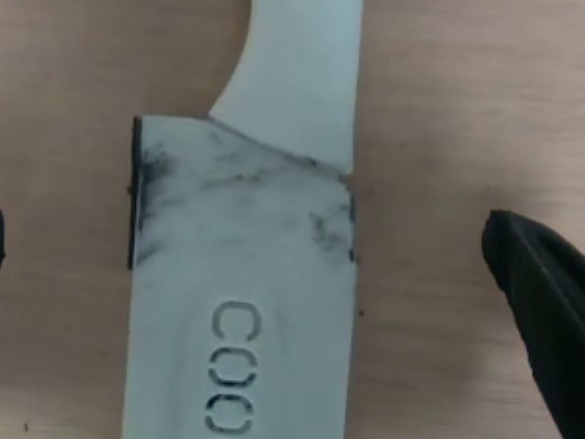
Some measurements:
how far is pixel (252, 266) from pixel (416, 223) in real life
around 4.5 cm

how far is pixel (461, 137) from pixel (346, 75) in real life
around 3.3 cm

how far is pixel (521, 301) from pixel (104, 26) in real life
around 10.4 cm

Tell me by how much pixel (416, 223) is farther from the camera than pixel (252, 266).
around 2.7 cm

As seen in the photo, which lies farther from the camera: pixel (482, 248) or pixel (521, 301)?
pixel (482, 248)

